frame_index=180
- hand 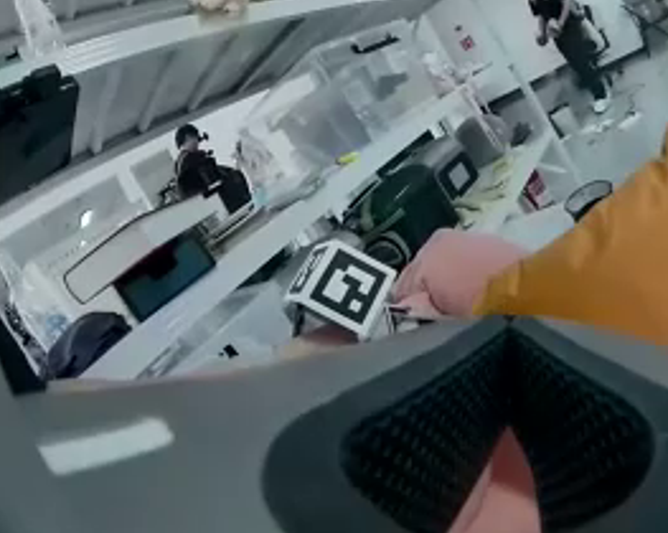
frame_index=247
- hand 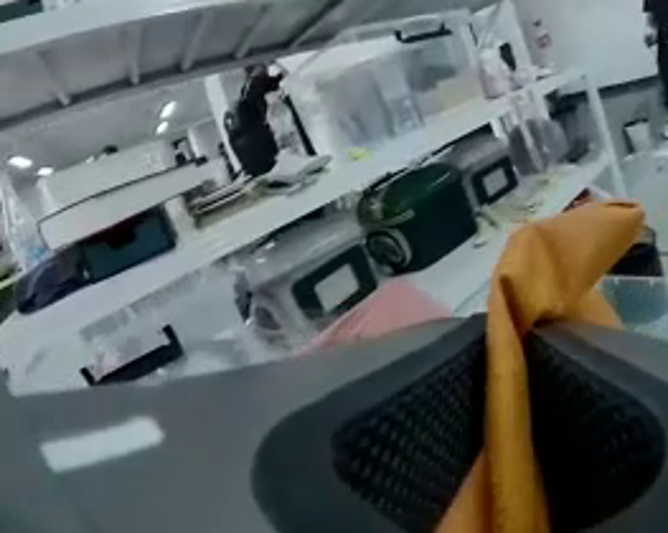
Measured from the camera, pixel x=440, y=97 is 94.8 centimetres away.
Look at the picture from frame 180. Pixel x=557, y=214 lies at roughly 161.9 centimetres from the camera.
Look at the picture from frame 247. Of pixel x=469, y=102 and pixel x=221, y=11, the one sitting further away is pixel x=469, y=102.
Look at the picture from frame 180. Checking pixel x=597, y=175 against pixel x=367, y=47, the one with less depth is pixel x=367, y=47.
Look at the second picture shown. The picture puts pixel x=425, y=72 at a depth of 91.1 centimetres.
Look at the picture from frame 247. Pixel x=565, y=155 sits 141.5 centimetres from the camera.
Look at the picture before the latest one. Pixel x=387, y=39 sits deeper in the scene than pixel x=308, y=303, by 64.8 centimetres.
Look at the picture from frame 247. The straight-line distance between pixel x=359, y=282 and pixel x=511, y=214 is 52.6 centimetres.
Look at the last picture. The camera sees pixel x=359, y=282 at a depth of 109.8 centimetres.
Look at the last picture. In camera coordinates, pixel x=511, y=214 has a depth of 115.1 centimetres.
